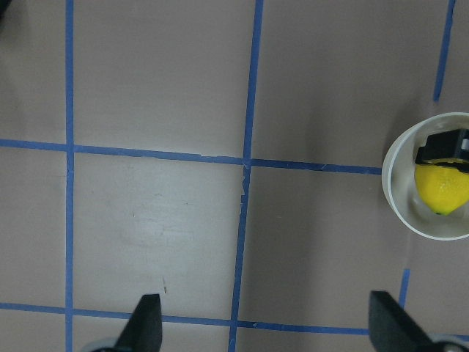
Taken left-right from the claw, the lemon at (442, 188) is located 22.9 cm to the right.
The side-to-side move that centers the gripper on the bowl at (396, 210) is 17.0 cm to the right.
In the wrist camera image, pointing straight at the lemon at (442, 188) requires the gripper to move up.
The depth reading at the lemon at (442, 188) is 40.0 cm.
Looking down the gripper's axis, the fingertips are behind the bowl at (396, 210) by 23.4 cm.
